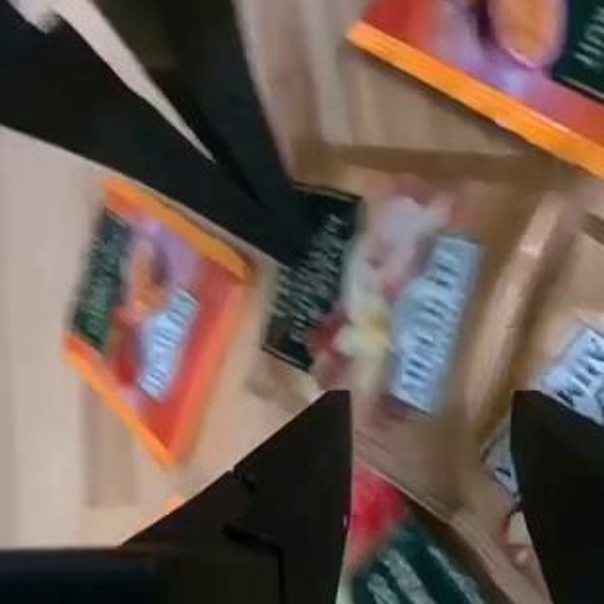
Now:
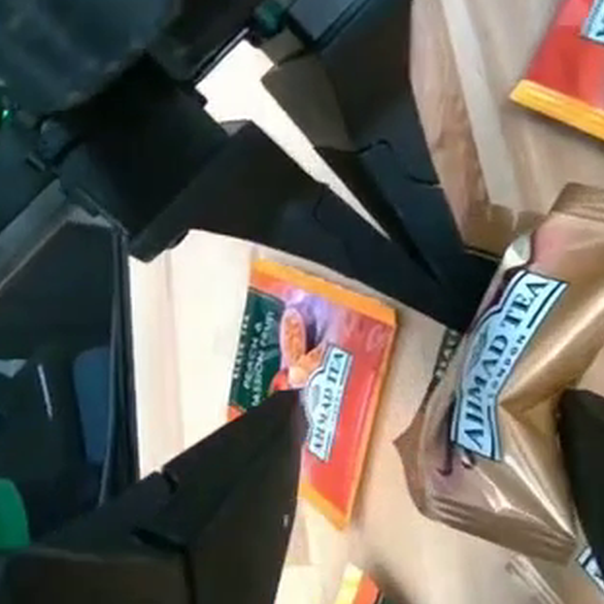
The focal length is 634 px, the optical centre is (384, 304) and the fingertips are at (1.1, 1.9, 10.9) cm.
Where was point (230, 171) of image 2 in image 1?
[35, 67]
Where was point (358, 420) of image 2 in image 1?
[197, 360]
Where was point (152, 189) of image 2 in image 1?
out of view
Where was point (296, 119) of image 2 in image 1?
[118, 30]
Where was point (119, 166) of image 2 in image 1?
out of view
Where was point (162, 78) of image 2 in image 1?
out of view
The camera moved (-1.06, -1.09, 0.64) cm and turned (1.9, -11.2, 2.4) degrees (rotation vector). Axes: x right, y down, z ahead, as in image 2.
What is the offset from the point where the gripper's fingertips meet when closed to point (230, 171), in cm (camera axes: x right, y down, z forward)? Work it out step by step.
In image 1: (35, 67)
Lens distortion: small
Without the rotation = (35, 67) rotated by (-1.9, 11.2, -2.4) degrees = (177, 120)
Parallax in x = 177 - 230 = -53 px
Pixels from centre = 177 - 384 = -207 px
Depth = (focal length * move right - pixels from centre * move ahead) / parallax = (634 * (-1.06) - (-207) * 0.64) / (-53) = (-672.04 - (-132.48)) / (-53) = -539.56 / (-53) = 10.2 cm
Right of the camera = (x - centre x) * depth / focal length = (230 - 384) * 10.2 / 634 = -2.5 cm
Down from the camera = (y - centre y) * depth / focal length = (171 - 304) * 10.2 / 634 = -2.1 cm
From the fingertips = (right, down, depth) - fingertips = (-2.5, -2.1, 10.2) - (1.1, 1.9, 10.9) = (-3.6, -4.0, -0.7) cm
Is that point where the fingertips would close? no
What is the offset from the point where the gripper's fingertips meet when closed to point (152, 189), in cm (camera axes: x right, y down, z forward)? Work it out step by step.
In image 1: out of view, so can't triangulate
Estimated depth ≈ 10.7 cm
Right of the camera = (x - centre x) * depth / focal length = (152 - 384) * 10.7 / 634 = -3.9 cm
Down from the camera = (y - centre y) * depth / focal length = (189 - 304) * 10.7 / 634 = -1.9 cm
From the fingertips = (right, down, depth) - fingertips = (-3.9, -1.9, 10.7) - (1.1, 1.9, 10.9) = (-5.0, -3.8, -0.2) cm
Is that point where the fingertips would close? no
